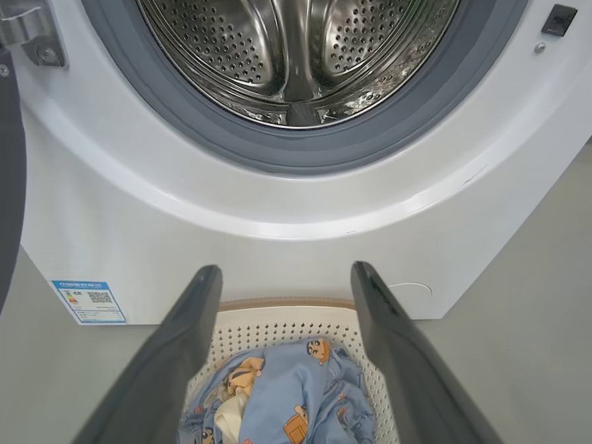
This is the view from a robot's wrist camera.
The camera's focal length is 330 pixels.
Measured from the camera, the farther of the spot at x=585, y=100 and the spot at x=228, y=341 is the spot at x=228, y=341.
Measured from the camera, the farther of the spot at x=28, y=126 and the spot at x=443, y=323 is the spot at x=443, y=323.
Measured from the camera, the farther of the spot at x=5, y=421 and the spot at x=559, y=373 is the spot at x=559, y=373.
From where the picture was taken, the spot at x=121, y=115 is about twenty-six centimetres away.
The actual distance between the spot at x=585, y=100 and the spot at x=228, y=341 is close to forty-six centimetres.
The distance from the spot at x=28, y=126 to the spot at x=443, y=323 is sixty-one centimetres.
